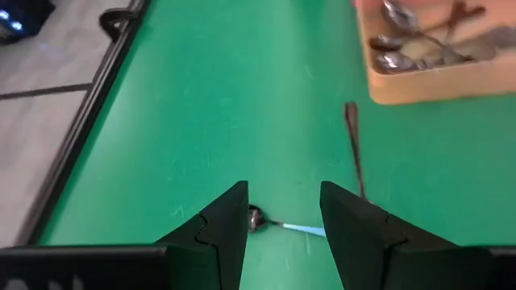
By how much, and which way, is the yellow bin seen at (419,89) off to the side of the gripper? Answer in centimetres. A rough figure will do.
right by 17
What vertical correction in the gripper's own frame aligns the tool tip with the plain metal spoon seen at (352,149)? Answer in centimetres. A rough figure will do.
down by 6
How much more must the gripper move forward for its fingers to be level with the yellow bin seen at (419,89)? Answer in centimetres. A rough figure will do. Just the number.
21
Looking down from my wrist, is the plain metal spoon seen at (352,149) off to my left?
no
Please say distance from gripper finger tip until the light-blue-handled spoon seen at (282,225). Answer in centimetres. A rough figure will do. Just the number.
21
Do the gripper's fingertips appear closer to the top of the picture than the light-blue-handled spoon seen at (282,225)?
yes
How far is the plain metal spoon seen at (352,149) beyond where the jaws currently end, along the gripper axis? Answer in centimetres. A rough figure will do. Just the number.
21
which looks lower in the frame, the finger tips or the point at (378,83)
the finger tips
